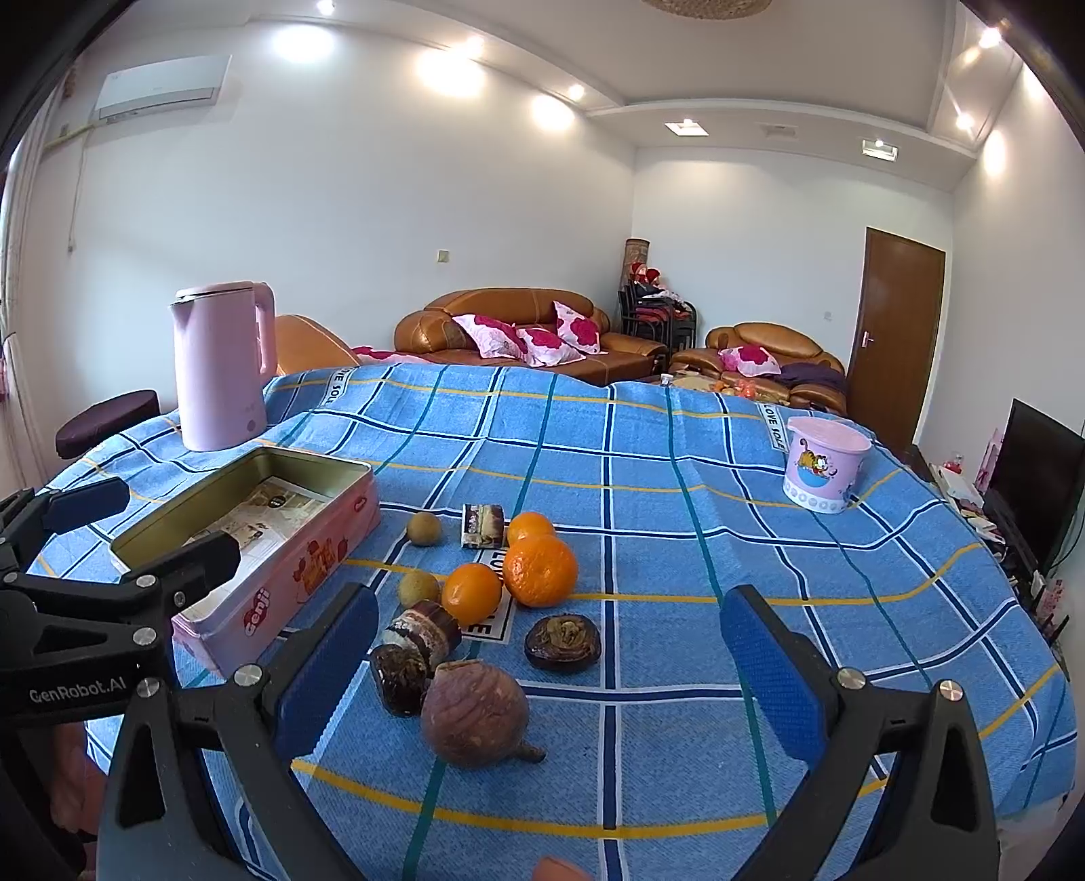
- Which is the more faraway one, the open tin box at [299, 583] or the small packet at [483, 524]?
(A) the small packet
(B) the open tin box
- (A)
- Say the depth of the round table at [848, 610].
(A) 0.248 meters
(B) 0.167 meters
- (A)
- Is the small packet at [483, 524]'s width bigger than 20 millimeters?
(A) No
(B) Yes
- (B)
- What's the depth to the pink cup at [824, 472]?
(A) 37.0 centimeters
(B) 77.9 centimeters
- (A)
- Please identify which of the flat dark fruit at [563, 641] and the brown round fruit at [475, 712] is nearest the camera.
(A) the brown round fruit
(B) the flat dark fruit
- (A)
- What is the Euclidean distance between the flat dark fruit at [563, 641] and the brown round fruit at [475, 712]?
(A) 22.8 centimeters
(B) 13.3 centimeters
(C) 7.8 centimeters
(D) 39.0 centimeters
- (C)
